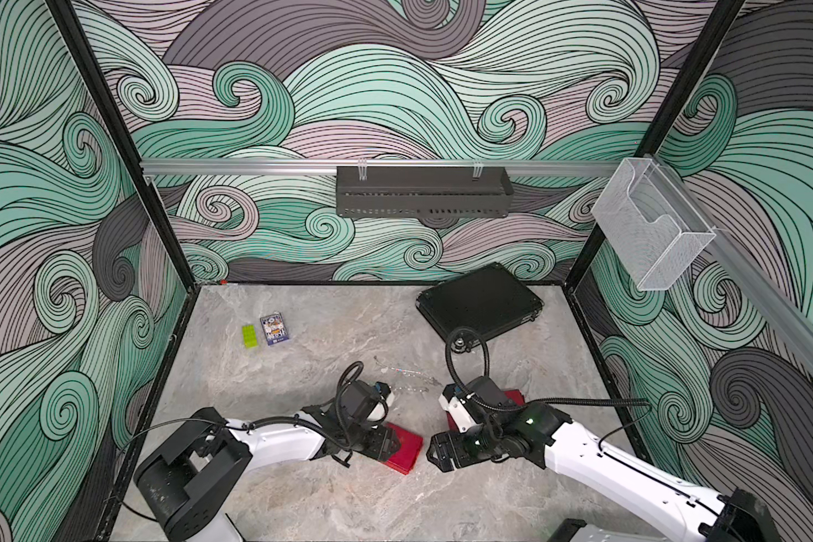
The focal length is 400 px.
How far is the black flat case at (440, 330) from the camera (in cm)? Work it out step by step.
Edges: (416, 307), (464, 352)
True size ~ 18.7 cm
Size in the image = sqrt((464 - 416)**2 + (352 - 307)**2) = 66 px
Distance = focal length * true size / size in the image = 400 * 18.7 / 66 = 113.3 cm
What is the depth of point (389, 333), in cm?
111.5
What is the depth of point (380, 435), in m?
0.789
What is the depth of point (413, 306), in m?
1.173
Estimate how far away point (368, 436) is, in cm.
77.4
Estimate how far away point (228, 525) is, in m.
0.590
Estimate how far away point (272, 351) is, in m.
1.075
